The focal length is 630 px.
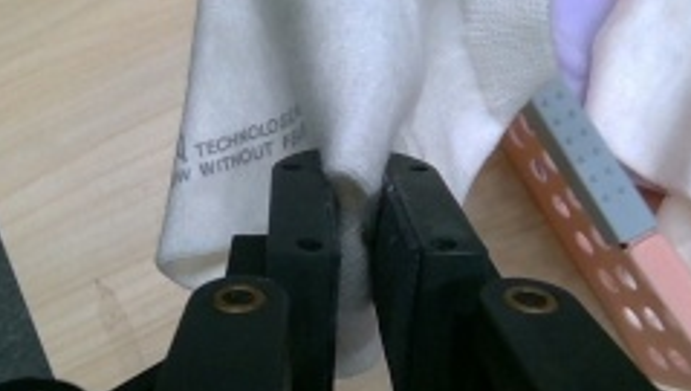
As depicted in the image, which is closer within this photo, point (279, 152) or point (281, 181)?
point (281, 181)

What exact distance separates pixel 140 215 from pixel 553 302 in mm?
206

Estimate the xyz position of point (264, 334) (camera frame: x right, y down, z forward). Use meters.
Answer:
(-0.009, 0.015, 0.067)

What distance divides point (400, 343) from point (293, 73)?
51 millimetres

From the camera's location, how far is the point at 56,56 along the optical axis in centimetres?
26.6

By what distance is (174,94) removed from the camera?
26.2 cm

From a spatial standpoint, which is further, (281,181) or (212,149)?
(212,149)

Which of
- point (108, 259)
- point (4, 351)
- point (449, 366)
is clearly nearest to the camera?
point (449, 366)

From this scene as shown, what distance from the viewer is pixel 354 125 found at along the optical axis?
0.098 m

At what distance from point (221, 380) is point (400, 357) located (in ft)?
0.109

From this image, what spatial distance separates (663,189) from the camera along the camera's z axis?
22.6 cm

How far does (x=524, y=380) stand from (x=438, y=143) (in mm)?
61

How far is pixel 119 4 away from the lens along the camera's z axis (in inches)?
10.65

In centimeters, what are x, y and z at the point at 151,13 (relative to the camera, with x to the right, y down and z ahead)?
(-8.5, -7.9, 27.0)

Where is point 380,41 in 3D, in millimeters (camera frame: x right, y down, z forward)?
(5, -24, 100)

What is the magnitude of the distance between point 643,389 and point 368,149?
5.2cm

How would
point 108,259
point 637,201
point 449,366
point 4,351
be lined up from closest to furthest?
point 449,366 < point 637,201 < point 108,259 < point 4,351

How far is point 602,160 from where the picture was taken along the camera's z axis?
0.170 m

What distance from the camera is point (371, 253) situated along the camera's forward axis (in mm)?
104

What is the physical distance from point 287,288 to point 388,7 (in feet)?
0.163

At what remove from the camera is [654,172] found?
0.229 meters

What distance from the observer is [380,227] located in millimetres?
100

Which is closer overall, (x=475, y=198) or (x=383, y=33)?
(x=383, y=33)
